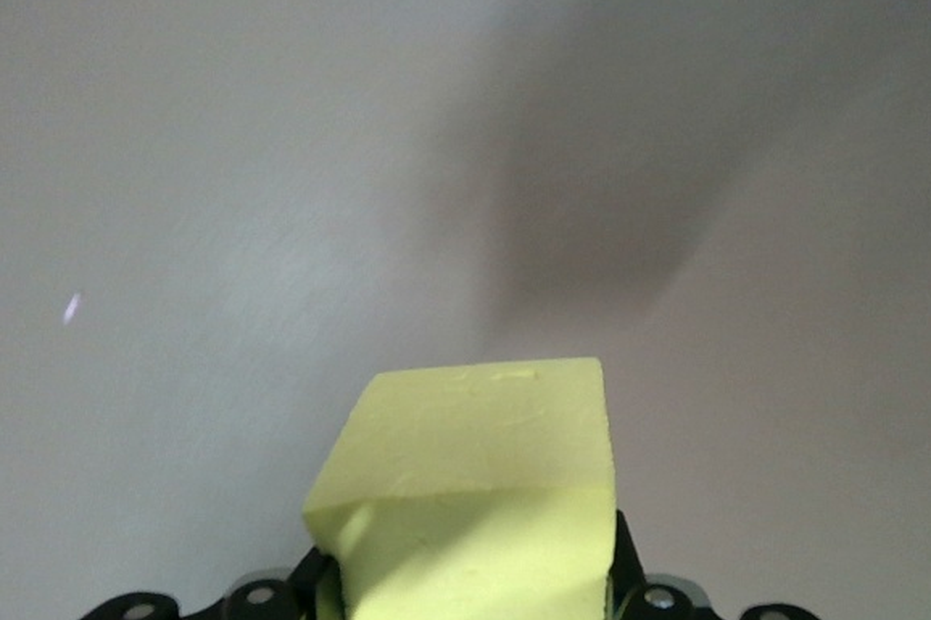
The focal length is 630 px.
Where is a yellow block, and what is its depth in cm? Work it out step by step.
Location: (459, 501)
Endpoints: (310, 530), (614, 530)
Apparent size = 614 - 310 = 304 px
Real size: about 6.1 cm
Distance from the camera = focal length * real size / apparent size = 630 * 6.1 / 304 = 12.6 cm
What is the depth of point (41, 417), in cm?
27.6
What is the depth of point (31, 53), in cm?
22.2
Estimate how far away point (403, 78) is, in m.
0.233
